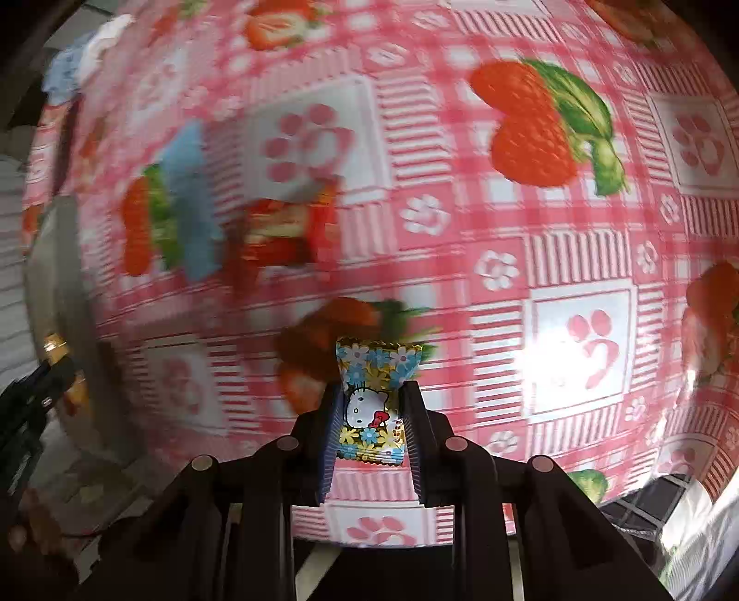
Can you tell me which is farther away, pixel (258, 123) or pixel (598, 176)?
Pixel (258, 123), by depth.
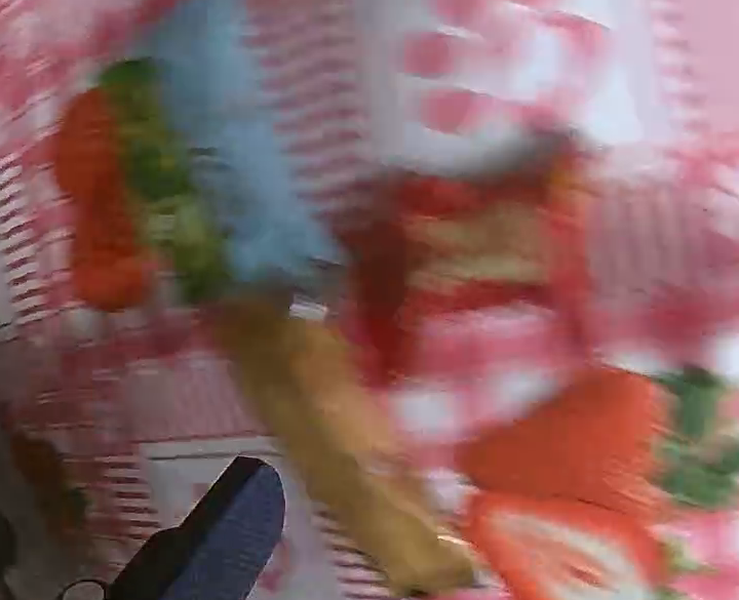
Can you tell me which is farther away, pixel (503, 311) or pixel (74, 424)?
Pixel (74, 424), by depth.
